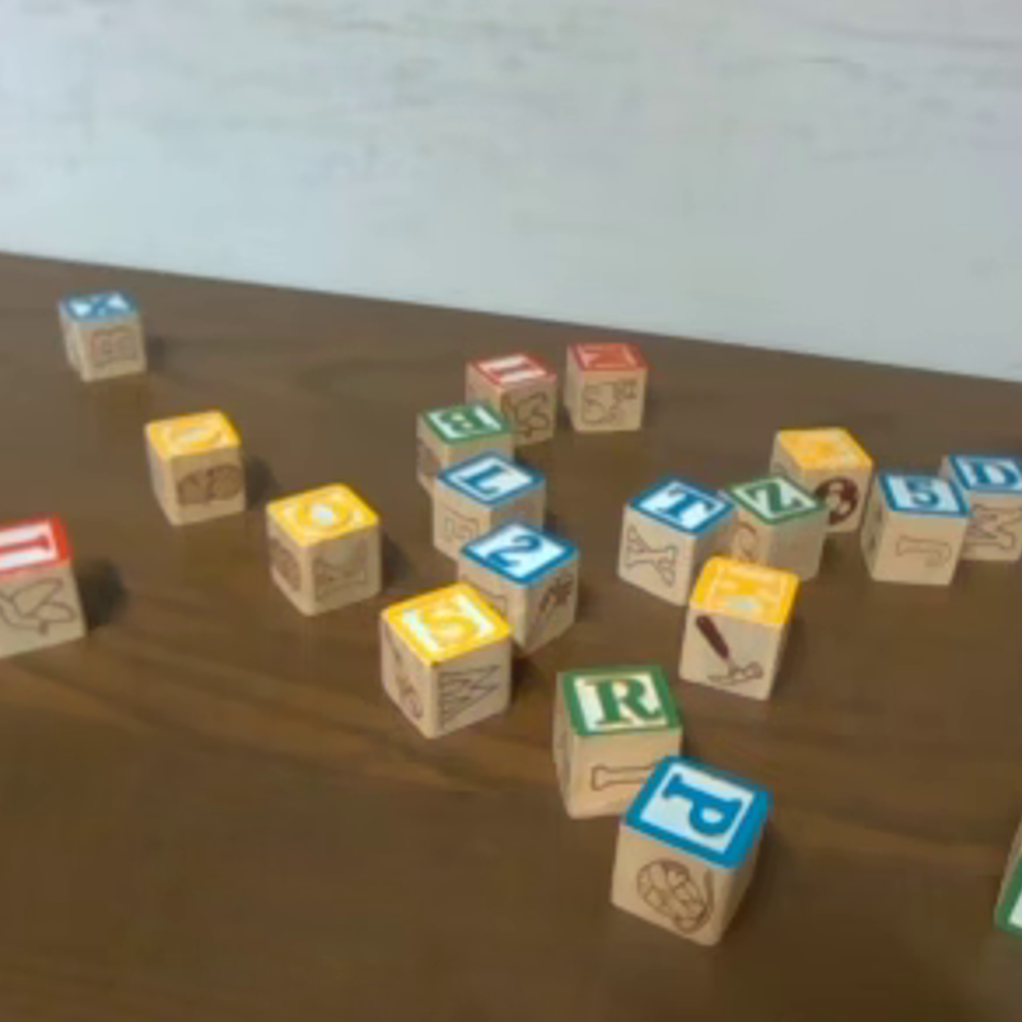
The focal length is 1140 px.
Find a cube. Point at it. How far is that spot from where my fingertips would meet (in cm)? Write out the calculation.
Where the fingertips would meet: pixel (542, 992), depth ≈ 9.5 cm
Cube: pixel (691, 827), depth ≈ 27.7 cm
Forward = object depth - fingertip depth = 27.7 - 9.5 = 18.2 cm
Right of the fingertips ≈ 3.6 cm
Down from the fingertips ≈ 2.7 cm
Total distance = √(forward² + right² + down²) = √(18.2² + 3.6² + 2.7²) = 18.7 cm
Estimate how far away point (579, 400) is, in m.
0.504
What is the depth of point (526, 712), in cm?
35.5
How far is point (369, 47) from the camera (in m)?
0.559
